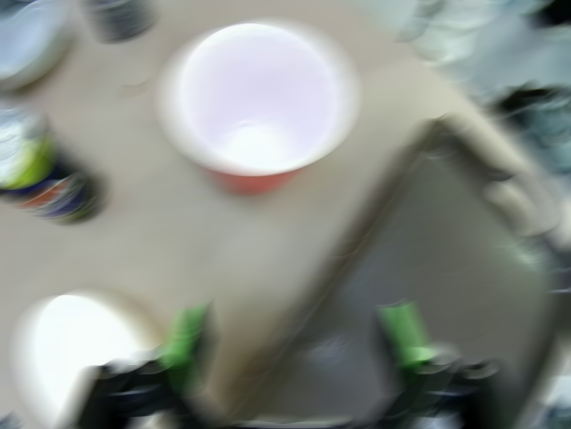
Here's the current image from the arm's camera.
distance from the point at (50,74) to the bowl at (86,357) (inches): 11.3
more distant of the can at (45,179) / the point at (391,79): point at (391,79)
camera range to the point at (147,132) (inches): 10.1
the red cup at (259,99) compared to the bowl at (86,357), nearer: bowl
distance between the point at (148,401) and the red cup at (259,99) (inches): 8.2
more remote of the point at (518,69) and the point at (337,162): point at (518,69)
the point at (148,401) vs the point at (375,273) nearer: point at (148,401)
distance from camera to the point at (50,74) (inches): 9.9
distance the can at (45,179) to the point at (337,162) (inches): 8.8
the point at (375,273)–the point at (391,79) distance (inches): 7.6
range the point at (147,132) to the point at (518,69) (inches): 89.7
